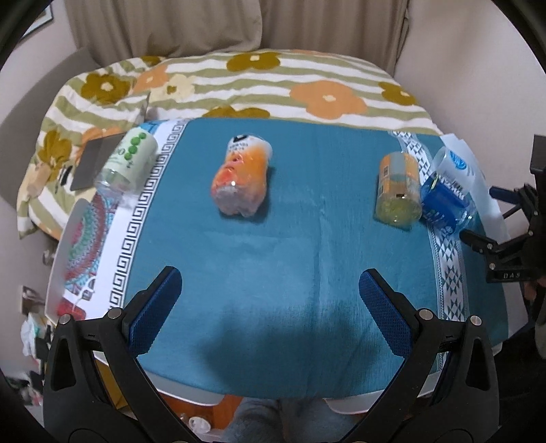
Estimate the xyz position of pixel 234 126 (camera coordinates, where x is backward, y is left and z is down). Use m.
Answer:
(-0.334, 0.062, -0.138)

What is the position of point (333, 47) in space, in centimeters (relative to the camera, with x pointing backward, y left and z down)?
(-101.3, -39.8, -103.6)

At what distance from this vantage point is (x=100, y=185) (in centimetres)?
22.2

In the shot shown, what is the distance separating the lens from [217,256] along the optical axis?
22.5 centimetres

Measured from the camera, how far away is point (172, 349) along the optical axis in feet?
0.55

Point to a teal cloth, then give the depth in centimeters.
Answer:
[273, 256], 22.5 centimeters

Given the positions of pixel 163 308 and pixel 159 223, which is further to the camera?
pixel 159 223

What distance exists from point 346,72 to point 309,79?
242 millimetres

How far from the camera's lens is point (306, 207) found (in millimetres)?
255

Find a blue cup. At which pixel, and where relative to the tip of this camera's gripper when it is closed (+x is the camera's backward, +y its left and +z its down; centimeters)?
(443,197), offset (-6.7, -21.6, -4.8)

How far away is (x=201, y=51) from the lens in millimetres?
1013

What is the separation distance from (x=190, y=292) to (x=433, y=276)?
0.30 meters

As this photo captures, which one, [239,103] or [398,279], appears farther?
[239,103]

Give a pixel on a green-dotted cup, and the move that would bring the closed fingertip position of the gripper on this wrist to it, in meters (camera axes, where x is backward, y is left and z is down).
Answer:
(126, 159), offset (-0.100, 0.197, -0.101)

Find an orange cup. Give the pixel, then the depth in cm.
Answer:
(240,180), 20.6 cm

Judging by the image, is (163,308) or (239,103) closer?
(163,308)

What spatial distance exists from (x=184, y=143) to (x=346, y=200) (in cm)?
26.6

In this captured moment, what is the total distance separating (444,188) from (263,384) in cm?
30.5

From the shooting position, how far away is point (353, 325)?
184 mm

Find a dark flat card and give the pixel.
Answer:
(93, 162)

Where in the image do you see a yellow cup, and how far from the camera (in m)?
[397,189], 0.205 m

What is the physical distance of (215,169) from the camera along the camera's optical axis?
0.29 metres

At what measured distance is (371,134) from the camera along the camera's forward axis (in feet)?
1.08
